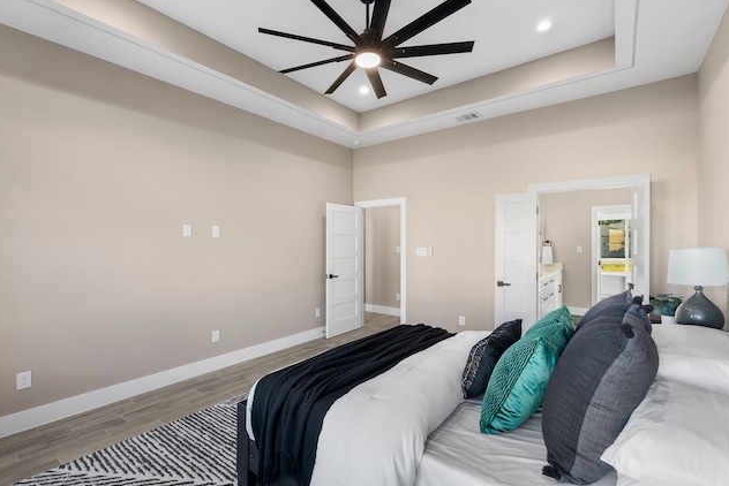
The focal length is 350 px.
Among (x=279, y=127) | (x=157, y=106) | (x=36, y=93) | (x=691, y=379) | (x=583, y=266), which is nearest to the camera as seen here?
(x=691, y=379)

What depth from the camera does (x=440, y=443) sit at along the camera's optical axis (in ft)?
4.58

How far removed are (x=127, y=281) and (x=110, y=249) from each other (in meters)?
0.34

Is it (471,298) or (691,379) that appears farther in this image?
(471,298)

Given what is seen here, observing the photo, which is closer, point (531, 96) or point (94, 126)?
point (94, 126)

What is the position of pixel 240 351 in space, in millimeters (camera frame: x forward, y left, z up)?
(4204, 1507, -1325)

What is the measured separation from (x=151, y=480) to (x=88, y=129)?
2843 mm

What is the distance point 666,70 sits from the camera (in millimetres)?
3311

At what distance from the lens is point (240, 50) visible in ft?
11.5

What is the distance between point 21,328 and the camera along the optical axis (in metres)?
2.69

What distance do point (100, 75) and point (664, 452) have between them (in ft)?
14.2

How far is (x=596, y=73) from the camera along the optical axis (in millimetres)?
3324

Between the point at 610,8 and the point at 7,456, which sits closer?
the point at 7,456

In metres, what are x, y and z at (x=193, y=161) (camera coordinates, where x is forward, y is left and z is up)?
(3.78, 1.87, 0.89)

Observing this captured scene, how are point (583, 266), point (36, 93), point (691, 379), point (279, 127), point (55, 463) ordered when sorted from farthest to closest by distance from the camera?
point (583, 266) → point (279, 127) → point (36, 93) → point (55, 463) → point (691, 379)

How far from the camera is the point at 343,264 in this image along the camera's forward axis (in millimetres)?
5436

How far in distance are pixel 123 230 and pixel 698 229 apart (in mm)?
5430

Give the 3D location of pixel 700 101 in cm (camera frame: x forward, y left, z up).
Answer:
(322, -312, 131)

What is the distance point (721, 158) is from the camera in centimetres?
257

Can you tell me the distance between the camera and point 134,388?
10.8ft

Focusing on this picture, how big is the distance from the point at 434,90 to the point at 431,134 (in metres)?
0.77

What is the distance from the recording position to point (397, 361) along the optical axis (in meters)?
2.14

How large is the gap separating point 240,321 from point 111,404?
4.74 ft
